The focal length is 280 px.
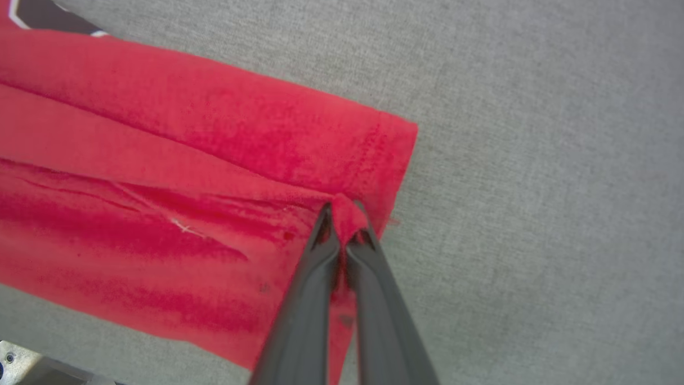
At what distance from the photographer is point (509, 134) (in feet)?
0.454

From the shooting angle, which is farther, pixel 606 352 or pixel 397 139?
pixel 606 352

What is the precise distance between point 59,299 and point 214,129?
4.33 inches

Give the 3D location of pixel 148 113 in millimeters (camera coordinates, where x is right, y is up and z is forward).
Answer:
(-83, 34, 115)

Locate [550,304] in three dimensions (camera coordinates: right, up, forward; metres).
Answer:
(0.110, -0.059, 0.143)

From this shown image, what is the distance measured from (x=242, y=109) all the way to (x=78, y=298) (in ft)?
0.385

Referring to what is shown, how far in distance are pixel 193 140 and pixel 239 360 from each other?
105 millimetres

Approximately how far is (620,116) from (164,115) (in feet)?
0.762

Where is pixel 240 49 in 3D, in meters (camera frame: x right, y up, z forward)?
(-0.046, 0.064, 0.122)

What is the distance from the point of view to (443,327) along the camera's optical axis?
5.40 inches

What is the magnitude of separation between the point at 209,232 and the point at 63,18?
0.373 ft

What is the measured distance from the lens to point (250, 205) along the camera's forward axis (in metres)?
0.120

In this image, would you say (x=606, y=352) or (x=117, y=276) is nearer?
(x=117, y=276)

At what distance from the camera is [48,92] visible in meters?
0.111

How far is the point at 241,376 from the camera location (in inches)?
5.35

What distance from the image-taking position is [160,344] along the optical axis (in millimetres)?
132

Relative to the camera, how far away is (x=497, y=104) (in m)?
0.138

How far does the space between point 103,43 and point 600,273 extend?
26.5 cm

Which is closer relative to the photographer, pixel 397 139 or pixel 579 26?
pixel 397 139

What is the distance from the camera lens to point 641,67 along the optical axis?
0.152 metres

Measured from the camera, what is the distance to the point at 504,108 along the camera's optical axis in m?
0.138
